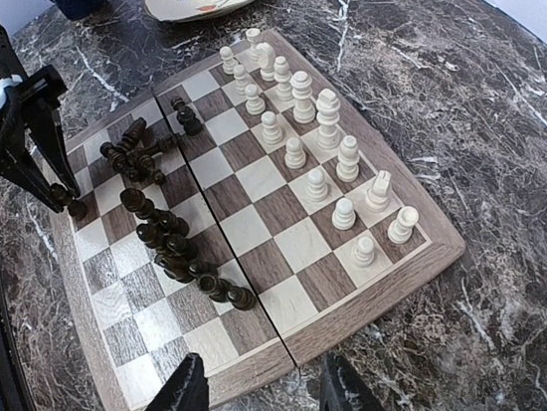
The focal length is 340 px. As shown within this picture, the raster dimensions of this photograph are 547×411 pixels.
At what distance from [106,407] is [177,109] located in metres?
0.25

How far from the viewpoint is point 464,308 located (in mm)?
220

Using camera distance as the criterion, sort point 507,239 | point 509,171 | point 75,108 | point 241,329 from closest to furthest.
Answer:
1. point 241,329
2. point 507,239
3. point 509,171
4. point 75,108

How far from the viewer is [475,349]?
0.21 meters

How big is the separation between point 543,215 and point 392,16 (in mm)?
282

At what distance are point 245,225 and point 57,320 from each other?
0.20 metres

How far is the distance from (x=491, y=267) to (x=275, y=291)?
0.17 m

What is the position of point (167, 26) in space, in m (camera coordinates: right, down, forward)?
(-0.143, -0.243, 0.405)

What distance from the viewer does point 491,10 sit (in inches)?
13.65

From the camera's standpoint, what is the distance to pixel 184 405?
2.82 inches

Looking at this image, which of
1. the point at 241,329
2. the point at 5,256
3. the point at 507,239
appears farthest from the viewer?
the point at 5,256

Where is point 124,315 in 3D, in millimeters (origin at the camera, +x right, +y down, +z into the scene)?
(-109, 82, 227)

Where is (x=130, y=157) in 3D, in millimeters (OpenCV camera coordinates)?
(-118, -39, 263)

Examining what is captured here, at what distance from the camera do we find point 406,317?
0.23m

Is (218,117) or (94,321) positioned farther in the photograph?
(218,117)

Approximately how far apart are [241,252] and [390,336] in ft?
0.40

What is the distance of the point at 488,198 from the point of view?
250 millimetres

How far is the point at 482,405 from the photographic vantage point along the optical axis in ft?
0.61

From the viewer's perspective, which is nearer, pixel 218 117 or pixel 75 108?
pixel 218 117

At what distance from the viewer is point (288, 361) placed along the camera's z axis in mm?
201

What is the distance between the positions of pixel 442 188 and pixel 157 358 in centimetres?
25.5

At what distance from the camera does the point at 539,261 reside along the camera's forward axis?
0.726 feet

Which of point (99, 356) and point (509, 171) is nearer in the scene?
point (99, 356)
